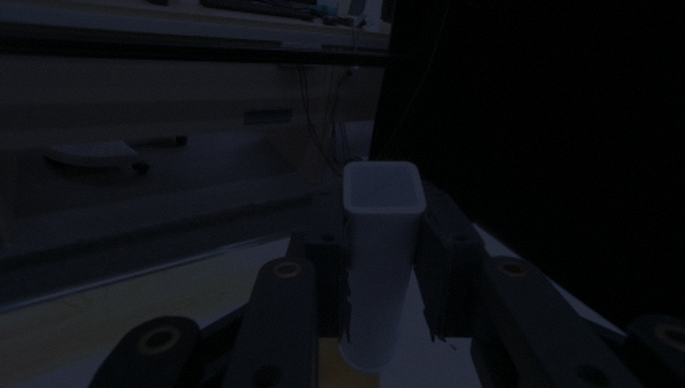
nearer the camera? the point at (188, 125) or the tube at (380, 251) The tube at (380, 251)
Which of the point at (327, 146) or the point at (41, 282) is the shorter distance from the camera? The point at (41, 282)
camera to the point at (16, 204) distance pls 126.5 cm
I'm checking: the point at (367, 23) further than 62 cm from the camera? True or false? True
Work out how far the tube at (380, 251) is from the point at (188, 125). 128.8 cm
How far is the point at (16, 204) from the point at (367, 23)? 148.2 cm
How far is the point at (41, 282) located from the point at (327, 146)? 110.6 cm
